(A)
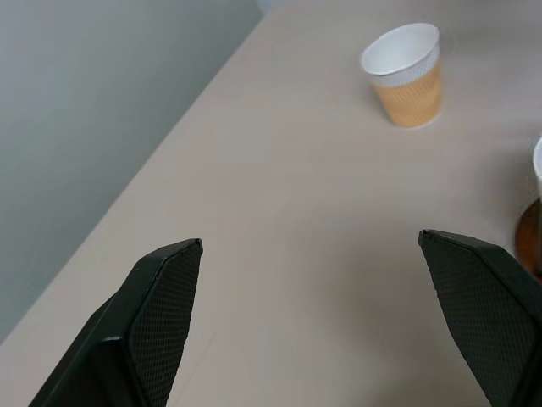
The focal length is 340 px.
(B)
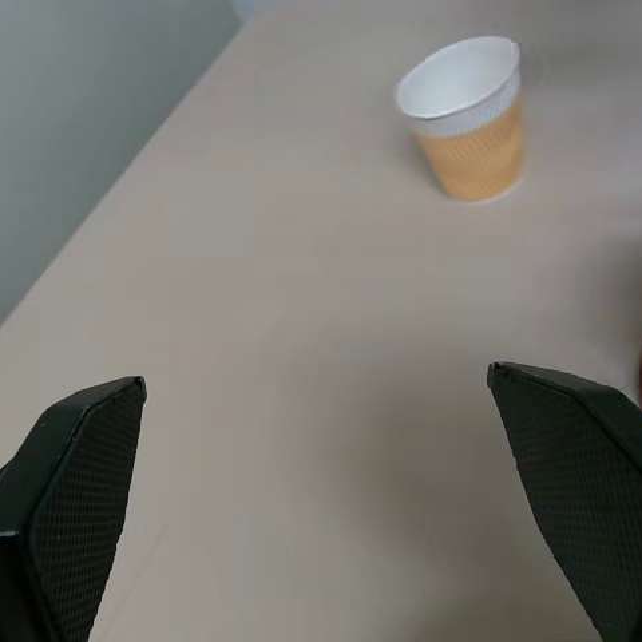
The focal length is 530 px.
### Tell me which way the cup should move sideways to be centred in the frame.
Left.

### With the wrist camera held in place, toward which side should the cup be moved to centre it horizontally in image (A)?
Left.

